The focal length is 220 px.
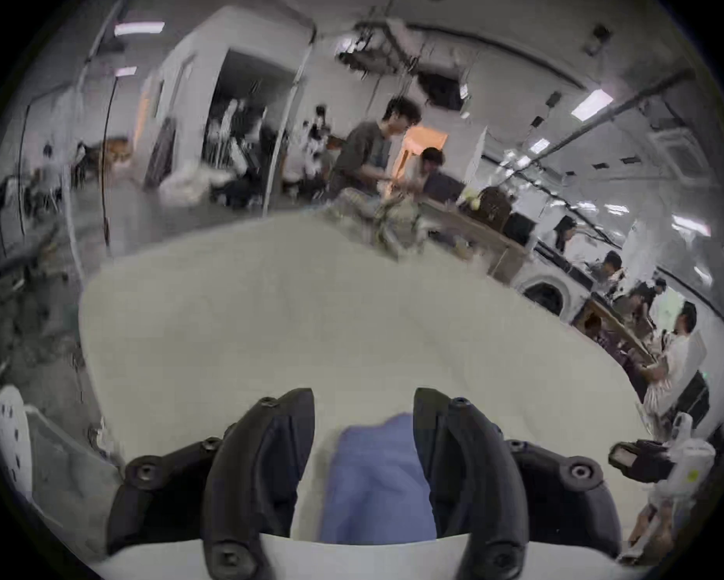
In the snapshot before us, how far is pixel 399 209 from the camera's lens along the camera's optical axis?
0.68 metres

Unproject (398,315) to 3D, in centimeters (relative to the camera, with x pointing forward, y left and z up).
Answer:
(43.8, -7.2, -5.1)

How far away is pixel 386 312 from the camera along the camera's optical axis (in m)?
0.42

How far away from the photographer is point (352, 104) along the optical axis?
2.66 metres

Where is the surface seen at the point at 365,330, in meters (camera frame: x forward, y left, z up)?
(0.357, -0.005, -0.066)

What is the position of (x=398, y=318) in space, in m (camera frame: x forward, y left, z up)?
(0.431, -0.072, -0.056)

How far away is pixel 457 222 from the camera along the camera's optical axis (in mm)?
1274

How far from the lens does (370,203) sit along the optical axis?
66.0 cm

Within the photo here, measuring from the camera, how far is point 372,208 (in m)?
0.65

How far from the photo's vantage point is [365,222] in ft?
2.16

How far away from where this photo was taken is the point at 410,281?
0.58 m

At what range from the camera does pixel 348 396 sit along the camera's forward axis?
0.829 ft
